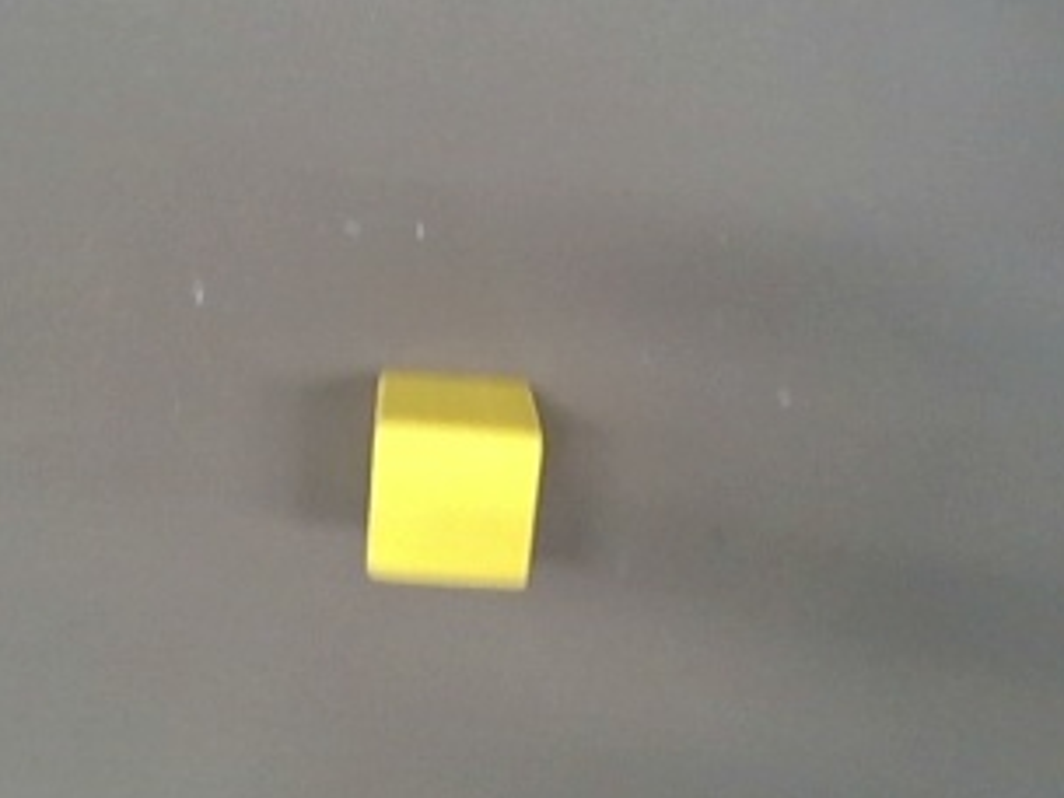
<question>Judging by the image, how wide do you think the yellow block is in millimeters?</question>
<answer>The yellow block: about 49 mm.</answer>
